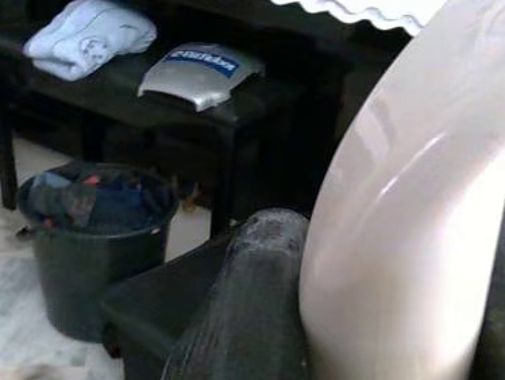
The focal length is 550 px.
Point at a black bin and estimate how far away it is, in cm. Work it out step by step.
Location: (78, 261)
Opposite edges: (38, 265), (168, 229)
Span in pixels = √((168 - 38)² + (265 - 229)²) = 135 px
Actual span ≈ 23.5 cm
Distance from the camera = focal length · actual span / span in pixels = 550 · 23.5 / 135 = 95.7 cm
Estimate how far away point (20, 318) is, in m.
1.043
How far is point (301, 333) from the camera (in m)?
0.066
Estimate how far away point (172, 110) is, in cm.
94.7
